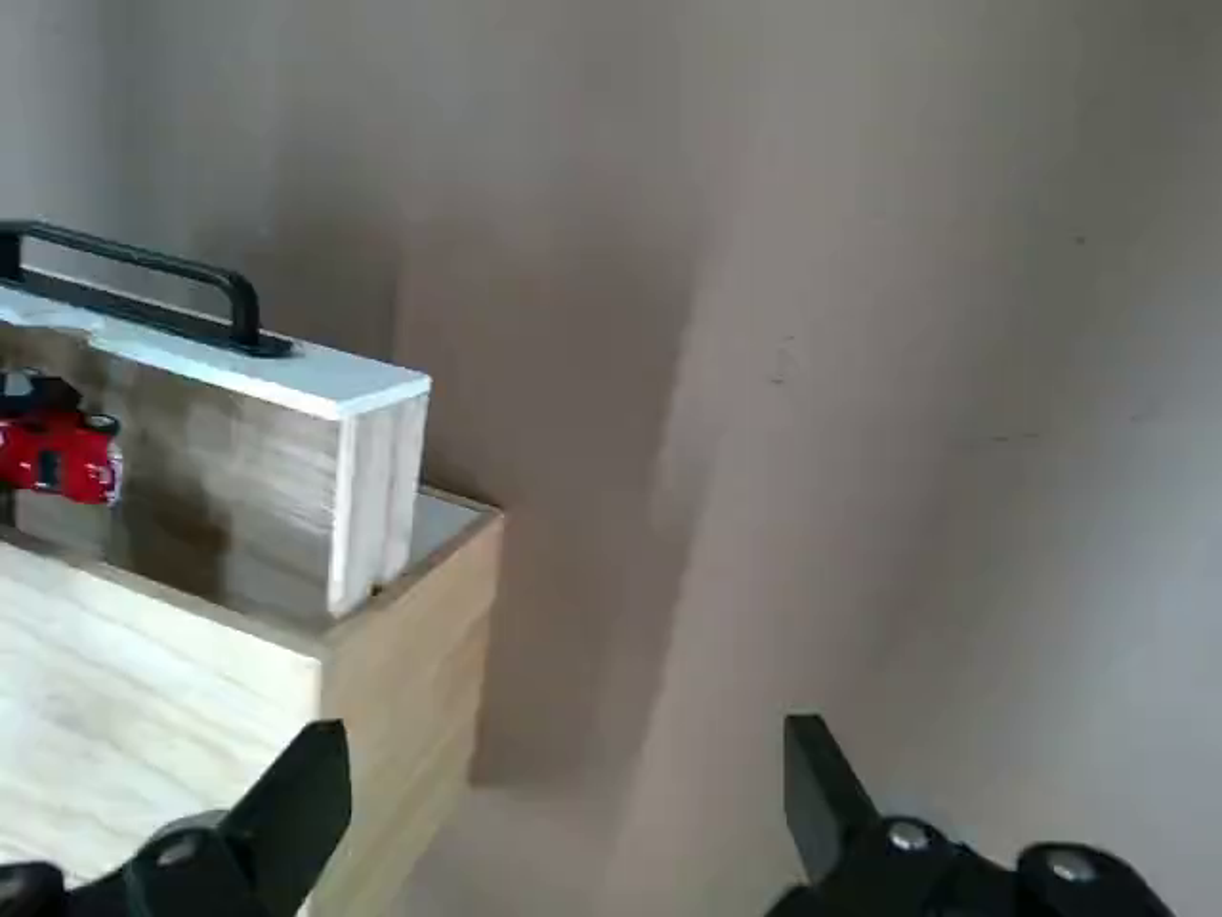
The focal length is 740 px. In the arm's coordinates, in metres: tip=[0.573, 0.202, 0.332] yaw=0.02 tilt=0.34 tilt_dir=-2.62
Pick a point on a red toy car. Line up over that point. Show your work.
Red toy car: at (58, 447)
Going straight down, the gripper lands at: (757, 411)
Gap right in the image ≈ -0.370 m
Gap up in the image ≈ -0.008 m
Image right, in the arm's axes = (cos(yaw), sin(yaw)) = (cos(0.02), sin(0.02)) = (1.000, 0.020)
Image up, in the arm's axes = (-sin(yaw), cos(yaw)) = (-0.020, 1.000)
Move = gap right * image right + gap up * image up = -0.370 * (1.000, 0.020) + (-0.008) * (-0.020, 1.000) = (-0.370, -0.015) m
New position = tip + move = (0.573, 0.202) + (-0.370, -0.015) = (0.203, 0.187) m
Distance to move = sqrt((-0.370)^2 + (-0.015)^2) = 0.370 m
Lined up already (within 0.02 m)? 0.370 >= 0.02, so no
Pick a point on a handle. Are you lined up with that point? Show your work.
Handle: at (243, 335)
Going straight down, the gripper lands at: (757, 411)
Gap right in the image ≈ -0.238 m
Gap up in the image ≈ 0.058 m
Image right, in the arm's axes = (cos(yaw), sin(yaw)) = (cos(0.02), sin(0.02)) = (1.000, 0.020)
Image up, in the arm's axes = (-sin(yaw), cos(yaw)) = (-0.020, 1.000)
Move = gap right * image right + gap up * image up = -0.238 * (1.000, 0.020) + 0.058 * (-0.020, 1.000) = (-0.239, 0.053) m
New position = tip + move = (0.573, 0.202) + (-0.239, 0.053) = (0.334, 0.255) m
Distance to move = sqrt((-0.239)^2 + 0.053^2) = 0.245 m
Lined up (within 0.02 m)? 0.245 >= 0.02, so no
